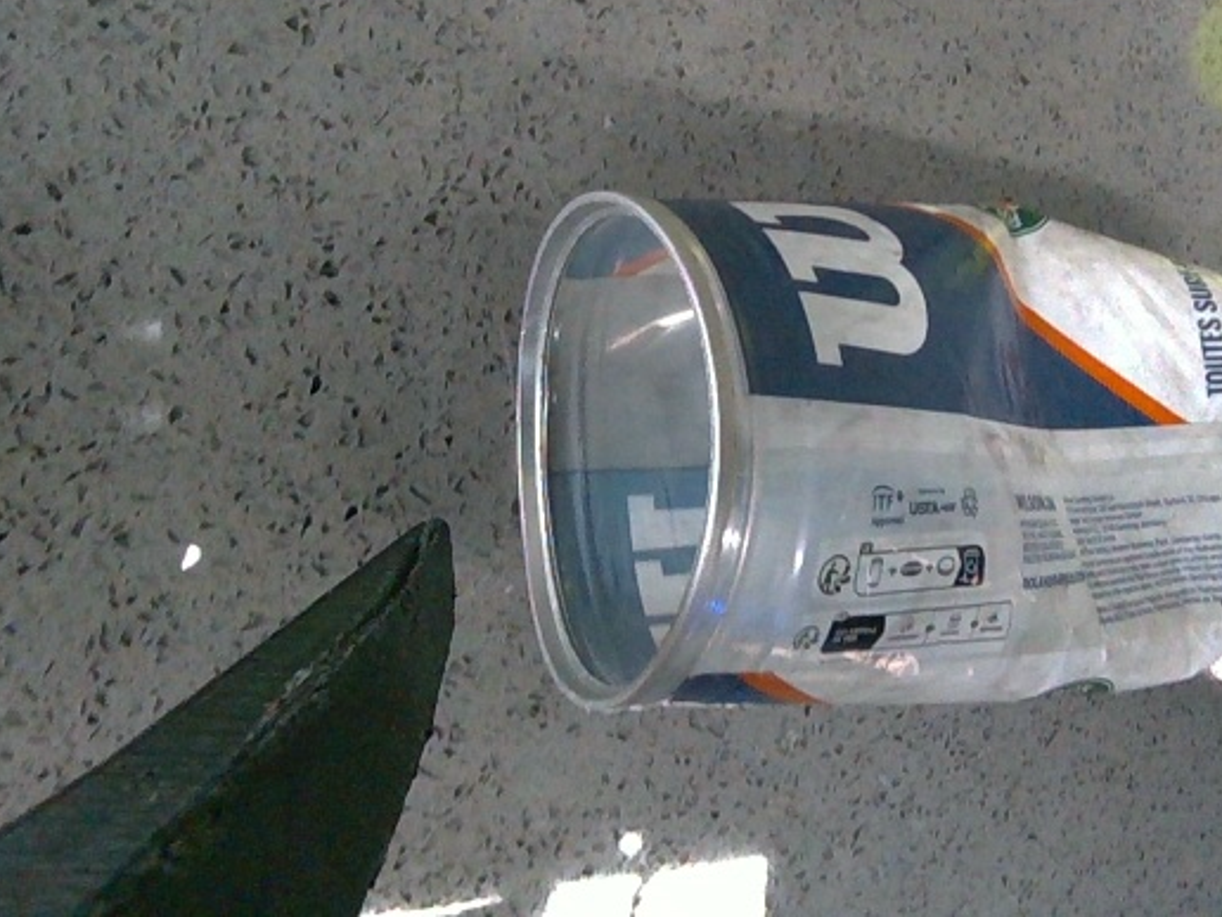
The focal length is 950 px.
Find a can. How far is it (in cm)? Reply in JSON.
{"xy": [853, 453], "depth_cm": 12.9}
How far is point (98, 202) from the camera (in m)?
0.14
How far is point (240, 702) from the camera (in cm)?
7.2
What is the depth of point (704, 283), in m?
0.13
